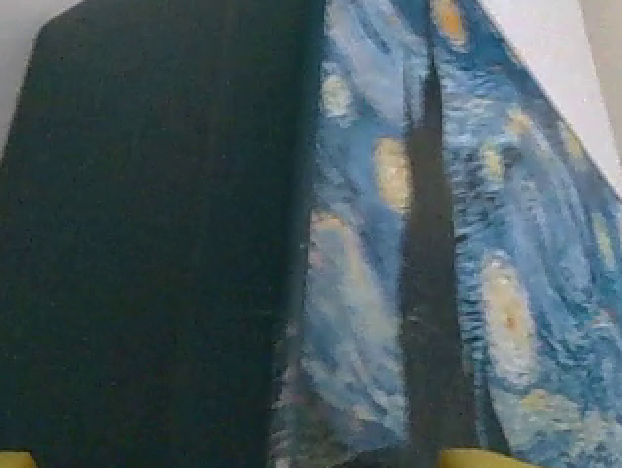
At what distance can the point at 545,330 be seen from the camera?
0.148m

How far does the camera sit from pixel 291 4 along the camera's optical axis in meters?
0.107

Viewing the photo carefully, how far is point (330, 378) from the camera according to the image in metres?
0.085

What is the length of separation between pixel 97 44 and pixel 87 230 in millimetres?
43

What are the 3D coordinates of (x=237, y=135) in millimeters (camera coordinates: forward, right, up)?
(101, -10, 13)

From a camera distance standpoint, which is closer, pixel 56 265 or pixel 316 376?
pixel 316 376

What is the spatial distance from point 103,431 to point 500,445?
59mm

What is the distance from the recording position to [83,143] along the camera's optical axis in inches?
5.01

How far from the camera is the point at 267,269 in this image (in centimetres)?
8.7

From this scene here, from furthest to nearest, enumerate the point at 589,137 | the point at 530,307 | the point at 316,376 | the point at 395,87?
the point at 589,137
the point at 530,307
the point at 395,87
the point at 316,376

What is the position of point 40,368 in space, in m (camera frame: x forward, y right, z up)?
(0.107, -0.038, -0.019)

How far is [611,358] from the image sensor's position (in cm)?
18.2

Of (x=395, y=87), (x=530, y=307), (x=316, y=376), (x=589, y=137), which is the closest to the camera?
(x=316, y=376)

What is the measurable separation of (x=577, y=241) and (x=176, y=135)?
105 millimetres

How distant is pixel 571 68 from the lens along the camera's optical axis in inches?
23.02

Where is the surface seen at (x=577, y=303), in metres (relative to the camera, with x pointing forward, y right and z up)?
(0.169, 0.055, -0.014)

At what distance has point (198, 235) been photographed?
0.098 m

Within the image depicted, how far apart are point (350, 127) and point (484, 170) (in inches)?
1.83

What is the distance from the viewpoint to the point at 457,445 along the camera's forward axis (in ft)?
0.349

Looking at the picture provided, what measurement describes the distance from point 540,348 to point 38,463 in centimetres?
8.9

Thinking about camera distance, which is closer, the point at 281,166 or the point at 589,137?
the point at 281,166

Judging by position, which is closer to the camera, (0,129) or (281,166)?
(281,166)

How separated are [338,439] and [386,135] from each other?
45 millimetres
